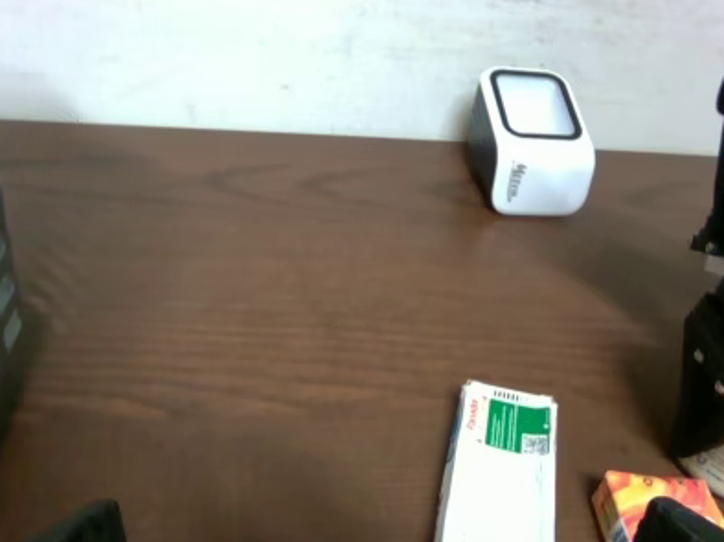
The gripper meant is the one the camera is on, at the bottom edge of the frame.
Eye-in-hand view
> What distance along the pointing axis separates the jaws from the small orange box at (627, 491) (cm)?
About 15.1 centimetres.
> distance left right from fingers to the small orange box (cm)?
From here, 12.0 centimetres to the right.
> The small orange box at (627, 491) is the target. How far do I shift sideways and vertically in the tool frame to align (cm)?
Move the gripper 12.0 centimetres to the right and 12.9 centimetres down.
